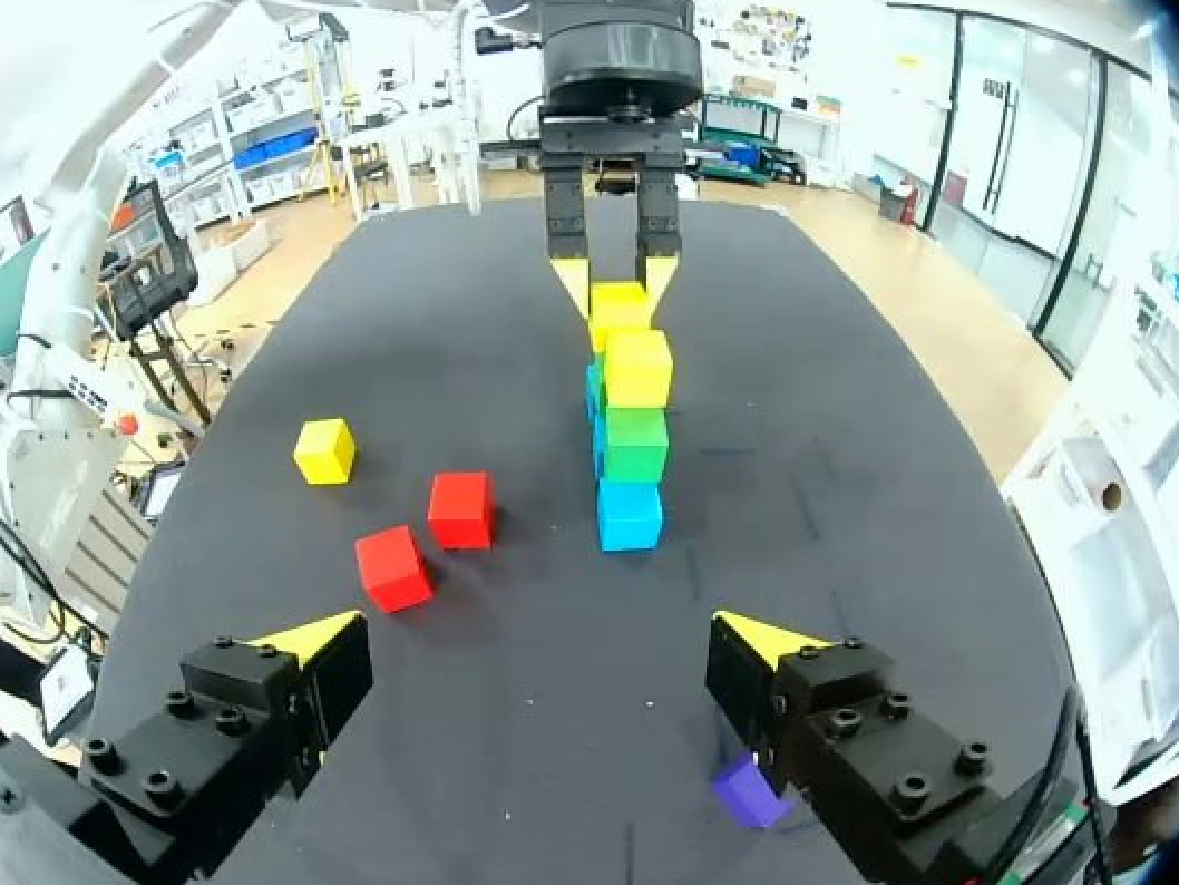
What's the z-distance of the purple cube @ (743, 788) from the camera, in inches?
about 5.5 in
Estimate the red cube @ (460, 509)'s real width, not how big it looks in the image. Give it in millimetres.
about 33 mm
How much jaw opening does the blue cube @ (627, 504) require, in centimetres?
about 3.3 cm
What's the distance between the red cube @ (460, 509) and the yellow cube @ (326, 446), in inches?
about 4.1 in
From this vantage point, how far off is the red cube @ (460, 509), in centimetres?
about 24.0 cm
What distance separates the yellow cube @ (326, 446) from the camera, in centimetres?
about 27.2 cm
